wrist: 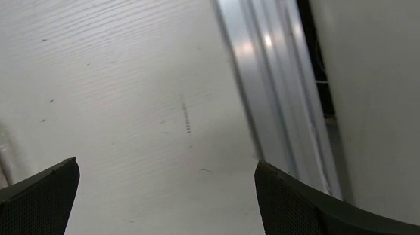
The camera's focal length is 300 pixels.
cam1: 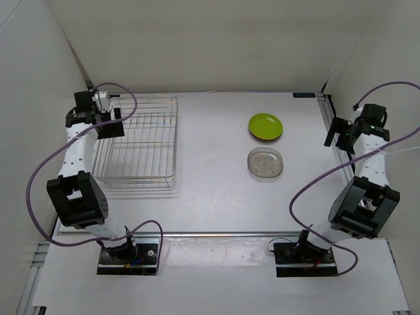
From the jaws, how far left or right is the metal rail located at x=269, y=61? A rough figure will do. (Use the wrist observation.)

4 inches to the right.

